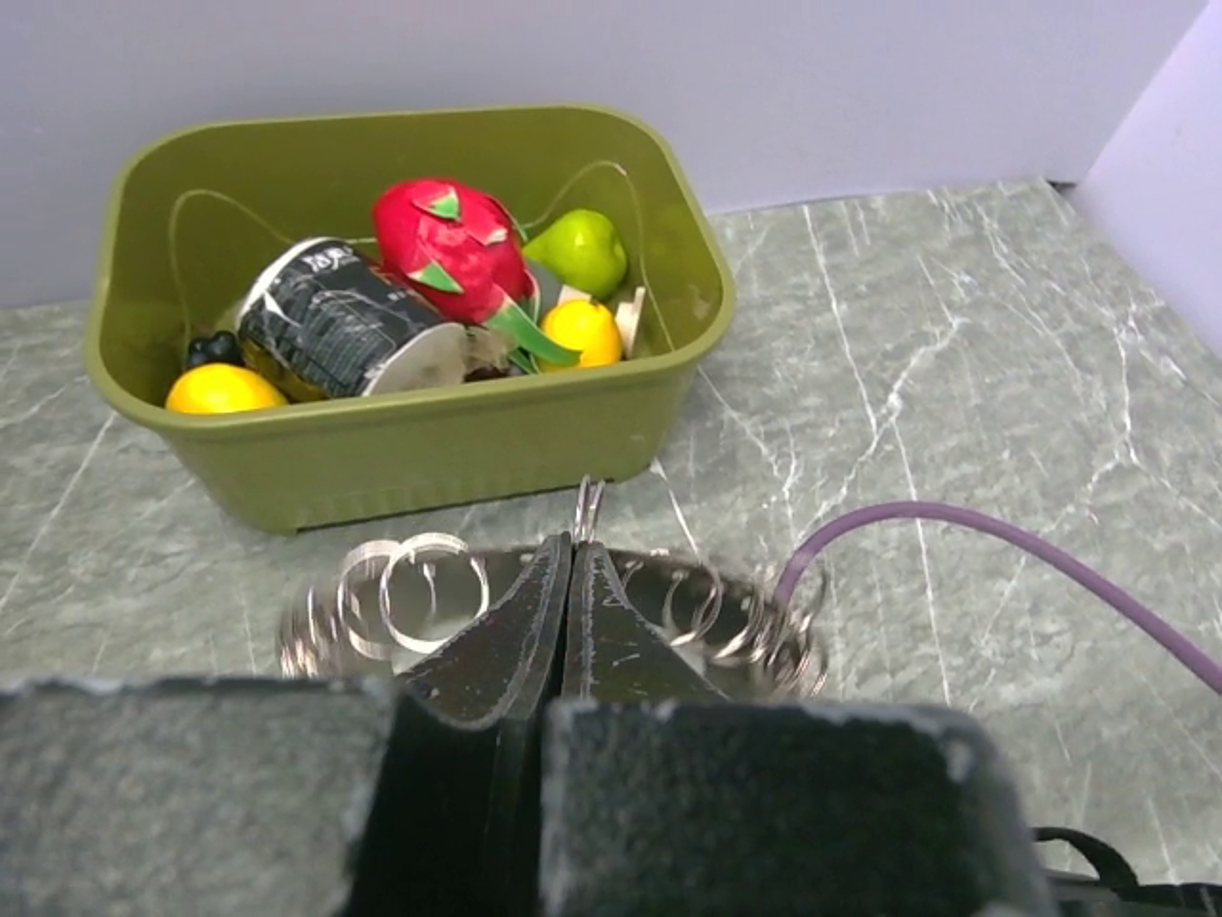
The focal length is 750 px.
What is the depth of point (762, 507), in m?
0.591
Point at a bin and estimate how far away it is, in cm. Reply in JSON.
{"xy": [440, 440], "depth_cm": 46.0}
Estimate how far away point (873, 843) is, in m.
0.030
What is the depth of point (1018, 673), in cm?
53.2
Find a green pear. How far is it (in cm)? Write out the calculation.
Location: (577, 249)
Edge pixels: (549, 226), (625, 274)
Apparent size = sqrt((625 - 549)^2 + (274 - 226)^2) = 90 px
True size: about 7.4 cm
Distance from the camera = focal length * true size / apparent size = 750 * 7.4 / 90 = 61.7 cm
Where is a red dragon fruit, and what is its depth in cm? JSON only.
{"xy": [451, 245], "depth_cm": 49.8}
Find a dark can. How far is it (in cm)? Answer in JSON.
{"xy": [340, 325], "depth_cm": 43.4}
